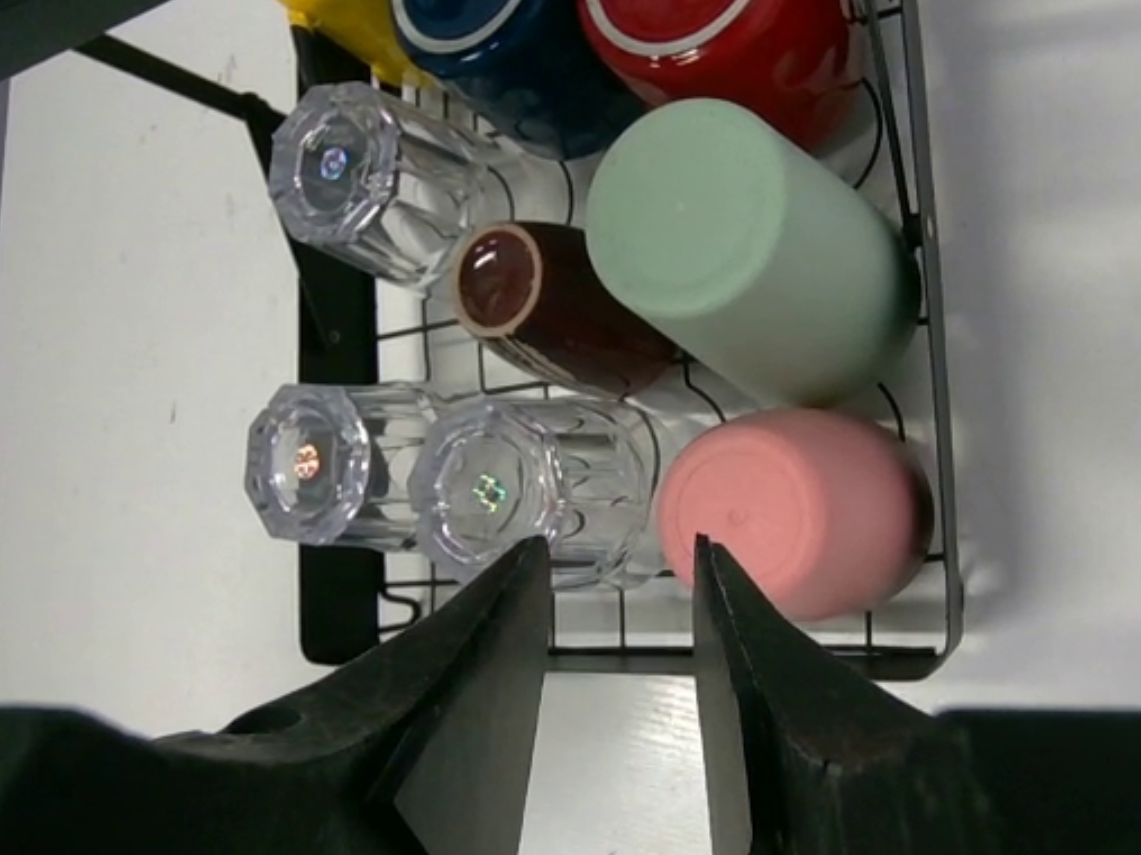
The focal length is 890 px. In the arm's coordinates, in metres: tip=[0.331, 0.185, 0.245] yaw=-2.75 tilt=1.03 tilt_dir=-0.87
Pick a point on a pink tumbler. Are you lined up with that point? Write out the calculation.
Pink tumbler: at (807, 492)
Where the gripper would land if lowered straight down: (806, 548)
Gap right in the picture ≈ 0.001 m
Gap up in the picture ≈ 0.015 m
Picture right, in the arm's axes = (cos(yaw), sin(yaw)) = (cos(-2.75), sin(-2.75)) = (-0.924, -0.382)
Picture up, in the arm's axes = (-sin(yaw), cos(yaw)) = (0.382, -0.924)
Move = gap right · picture right + gap up · picture up = 0.001 · (-0.924, -0.382) + 0.015 · (0.382, -0.924) = (0.005, -0.014) m
New position = tip + move = (0.331, 0.185) + (0.005, -0.014) = (0.336, 0.171) m
Length of the move = √(0.005² + (-0.014)²) = 0.015 m
Lined up (within 0.02 m)? 0.015 < 0.02, so yes
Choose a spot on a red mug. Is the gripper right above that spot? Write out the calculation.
Red mug: at (733, 10)
Where the gripper would land if lowered straight down: (806, 548)
Gap right in the picture ≈ -0.027 m
Gap up in the picture ≈ 0.169 m
Picture right, in the arm's axes = (cos(yaw), sin(yaw)) = (cos(-2.75), sin(-2.75)) = (-0.924, -0.382)
Picture up, in the arm's axes = (-sin(yaw), cos(yaw)) = (0.382, -0.924)
Move = gap right · picture right + gap up · picture up = -0.027 · (-0.924, -0.382) + 0.169 · (0.382, -0.924) = (0.090, -0.146) m
New position = tip + move = (0.331, 0.185) + (0.090, -0.146) = (0.421, 0.039) m
Length of the move = √(0.090² + (-0.146)²) = 0.172 m
Lined up (within 0.02 m)? 0.172 ≥ 0.02, so no
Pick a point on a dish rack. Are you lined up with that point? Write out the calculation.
Dish rack: at (609, 627)
Where the gripper would land if lowered straight down: (806, 548)
Gap right in the picture ≈ -0.136 m
Gap up in the picture ≈ -0.041 m
Picture right, in the arm's axes = (cos(yaw), sin(yaw)) = (cos(-2.75), sin(-2.75)) = (-0.924, -0.382)
Picture up, in the arm's axes = (-sin(yaw), cos(yaw)) = (0.382, -0.924)
Move = gap right · picture right + gap up · picture up = -0.136 · (-0.924, -0.382) + (-0.041) · (0.382, -0.924) = (0.110, 0.090) m
New position = tip + move = (0.331, 0.185) + (0.110, 0.090) = (0.441, 0.275) m
Length of the move = √(0.110² + 0.090²) = 0.142 m
Lined up (within 0.02 m)? 0.142 ≥ 0.02, so no
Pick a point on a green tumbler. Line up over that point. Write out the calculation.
Green tumbler: at (728, 238)
Where the gripper would land if lowered straight down: (806, 548)
Gap right in the picture ≈ -0.011 m
Gap up in the picture ≈ 0.080 m
Picture right, in the arm's axes = (cos(yaw), sin(yaw)) = (cos(-2.75), sin(-2.75)) = (-0.924, -0.382)
Picture up, in the arm's axes = (-sin(yaw), cos(yaw)) = (0.382, -0.924)
Move = gap right · picture right + gap up · picture up = -0.011 · (-0.924, -0.382) + 0.080 · (0.382, -0.924) = (0.041, -0.070) m
New position = tip + move = (0.331, 0.185) + (0.041, -0.070) = (0.372, 0.115) m
Length of the move = √(0.041² + (-0.070)²) = 0.081 m
Lined up already (within 0.02 m)? 0.081 ≥ 0.02, so no
